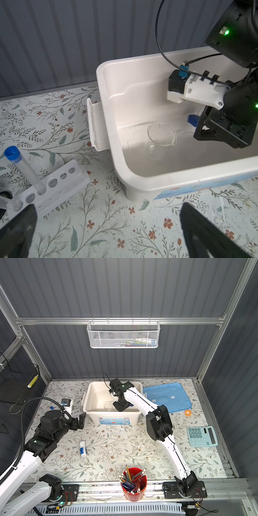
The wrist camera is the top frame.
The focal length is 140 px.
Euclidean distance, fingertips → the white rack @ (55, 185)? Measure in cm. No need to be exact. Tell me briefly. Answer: approx 23cm
